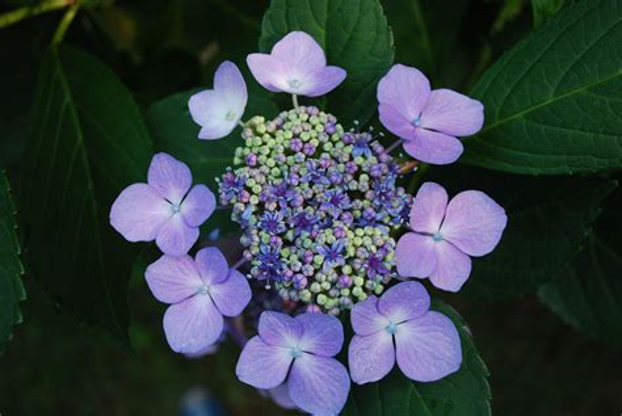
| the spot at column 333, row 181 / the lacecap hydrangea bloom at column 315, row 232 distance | 2 cm |
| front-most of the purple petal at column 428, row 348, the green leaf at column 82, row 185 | the purple petal |
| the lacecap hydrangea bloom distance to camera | 40 cm |
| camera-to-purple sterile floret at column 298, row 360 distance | 41 cm |
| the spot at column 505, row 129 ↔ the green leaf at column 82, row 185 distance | 16 cm |
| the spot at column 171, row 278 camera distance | 41 cm |
